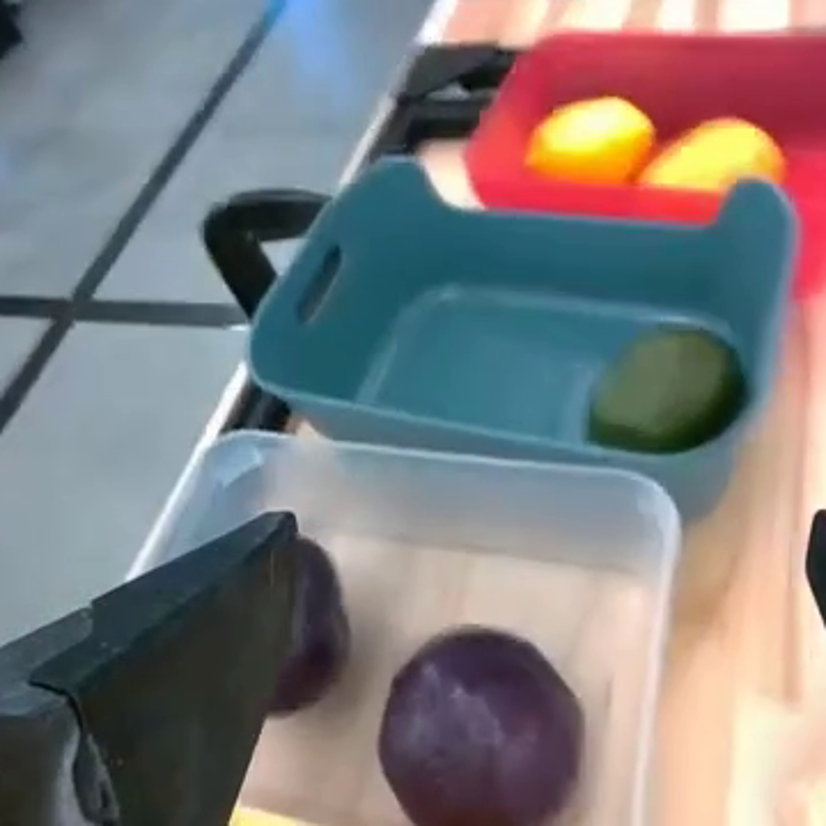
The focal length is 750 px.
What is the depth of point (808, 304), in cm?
35.6
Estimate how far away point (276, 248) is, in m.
0.459
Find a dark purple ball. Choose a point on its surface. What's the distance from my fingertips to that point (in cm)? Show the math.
Where the fingertips would meet: at (555, 550), depth: about 11.0 cm
Dark purple ball: at (482, 735), depth: about 22.6 cm
Forward = object depth - fingertip depth = 22.6 - 11.0 = 11.6 cm
Right of the fingertips: about -1.1 cm
Down from the fingertips: about 7.7 cm
Distance = sqrt(forward^2 + right^2 + down^2) = sqrt(11.6^2 + (-1.1)^2 + 7.7^2) = 14.0 cm
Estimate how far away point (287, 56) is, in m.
2.412
